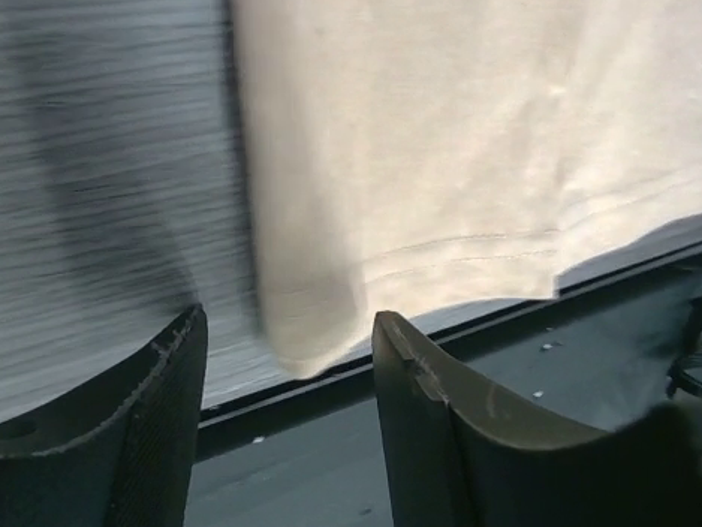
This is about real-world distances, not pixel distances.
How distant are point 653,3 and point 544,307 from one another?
109 millimetres

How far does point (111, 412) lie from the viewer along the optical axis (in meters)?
0.08

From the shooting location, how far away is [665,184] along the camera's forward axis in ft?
0.74

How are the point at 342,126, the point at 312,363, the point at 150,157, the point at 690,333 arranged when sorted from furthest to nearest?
the point at 690,333
the point at 312,363
the point at 342,126
the point at 150,157

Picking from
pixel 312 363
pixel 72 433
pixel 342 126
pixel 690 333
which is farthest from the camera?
pixel 690 333

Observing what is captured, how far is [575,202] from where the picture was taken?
20.3cm

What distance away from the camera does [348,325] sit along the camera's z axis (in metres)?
0.18

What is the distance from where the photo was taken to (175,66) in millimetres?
117

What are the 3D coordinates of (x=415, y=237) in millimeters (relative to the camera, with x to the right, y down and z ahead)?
(19, -8, 174)

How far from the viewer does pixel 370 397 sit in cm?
19.9

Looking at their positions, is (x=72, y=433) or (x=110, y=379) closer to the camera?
(x=72, y=433)

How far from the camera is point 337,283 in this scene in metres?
0.17

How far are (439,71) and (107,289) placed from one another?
98mm

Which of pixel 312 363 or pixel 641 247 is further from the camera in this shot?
pixel 641 247

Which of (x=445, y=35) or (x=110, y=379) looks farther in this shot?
(x=445, y=35)

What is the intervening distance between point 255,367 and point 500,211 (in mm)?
89

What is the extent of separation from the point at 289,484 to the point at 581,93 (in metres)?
0.16

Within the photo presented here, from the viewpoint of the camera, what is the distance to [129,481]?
0.260ft

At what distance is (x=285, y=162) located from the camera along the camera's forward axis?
0.460 feet

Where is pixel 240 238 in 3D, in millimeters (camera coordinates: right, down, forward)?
(-28, -6, 145)

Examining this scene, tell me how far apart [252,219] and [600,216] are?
0.13m

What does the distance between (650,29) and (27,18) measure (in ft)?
0.56

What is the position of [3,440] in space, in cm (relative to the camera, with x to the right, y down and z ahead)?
(-4.2, 2.1, 6.8)
